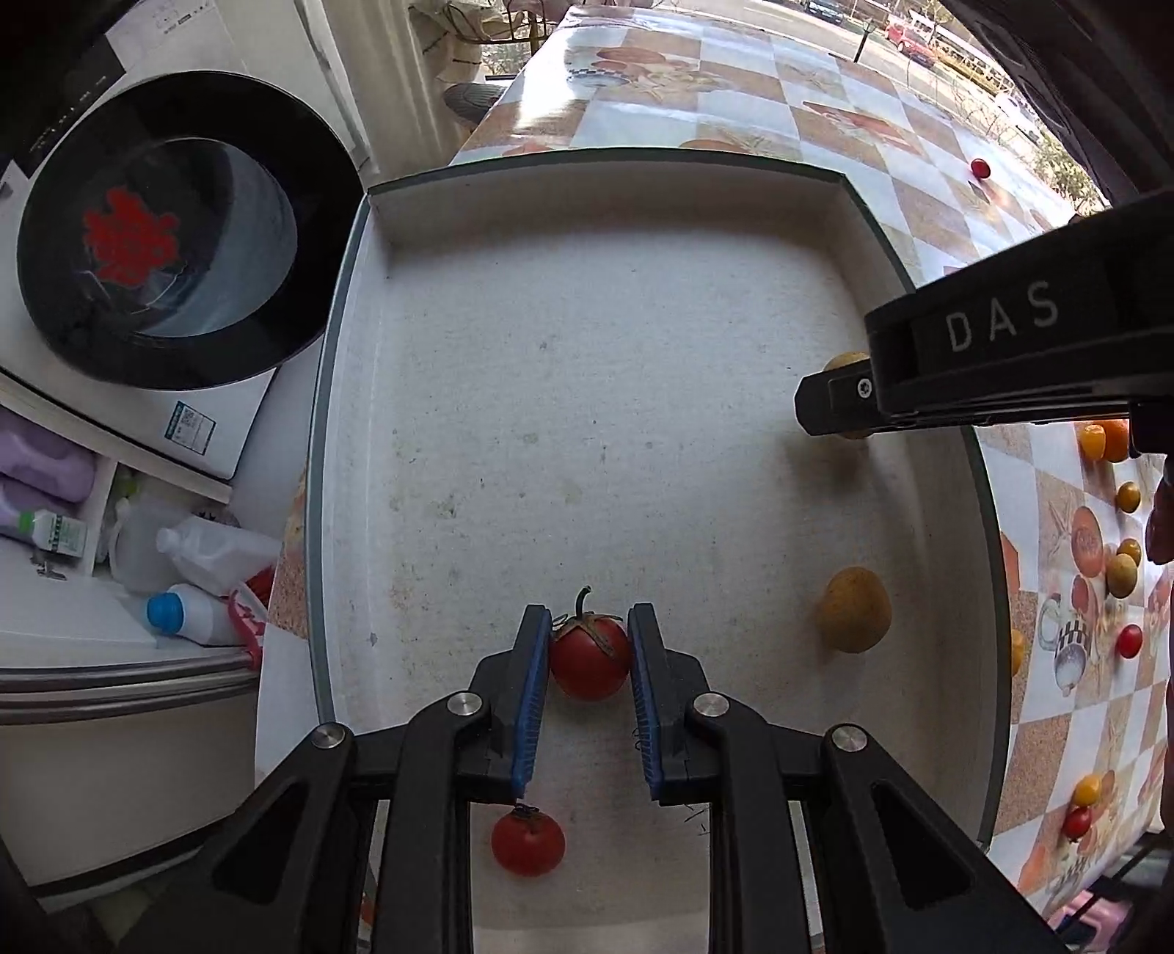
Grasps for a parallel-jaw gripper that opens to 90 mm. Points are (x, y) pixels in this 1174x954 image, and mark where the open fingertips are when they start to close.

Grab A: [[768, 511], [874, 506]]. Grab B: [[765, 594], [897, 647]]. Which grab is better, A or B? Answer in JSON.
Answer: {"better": "B", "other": "misses"}

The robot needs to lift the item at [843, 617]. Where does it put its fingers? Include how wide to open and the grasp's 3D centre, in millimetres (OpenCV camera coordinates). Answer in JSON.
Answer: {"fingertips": [[828, 714], [842, 508]], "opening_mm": 67, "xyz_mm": [79, 35, 126]}

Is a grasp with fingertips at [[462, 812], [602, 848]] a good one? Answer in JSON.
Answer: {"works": true}

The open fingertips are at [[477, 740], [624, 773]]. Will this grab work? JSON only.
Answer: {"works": false, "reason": "misses"}

